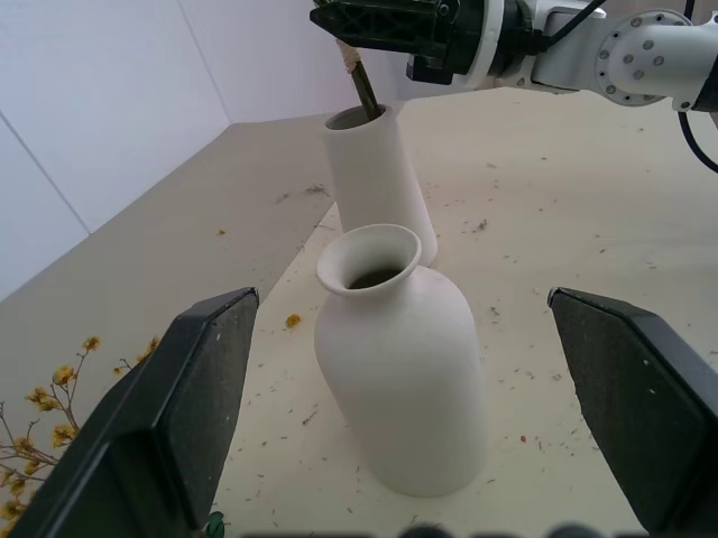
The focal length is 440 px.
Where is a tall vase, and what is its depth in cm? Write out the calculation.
Location: (376, 168)
Endpoints: (337, 202), (415, 178)
Span in the image = √((415 - 337)² + (202 - 178)²) = 82 px
Real span ≈ 6.7 cm
Distance = focal length × real span / span in the image = 440 × 6.7 / 82 = 36.0 cm
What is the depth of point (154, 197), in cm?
72.3
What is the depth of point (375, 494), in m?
0.247
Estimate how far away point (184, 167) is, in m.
0.809
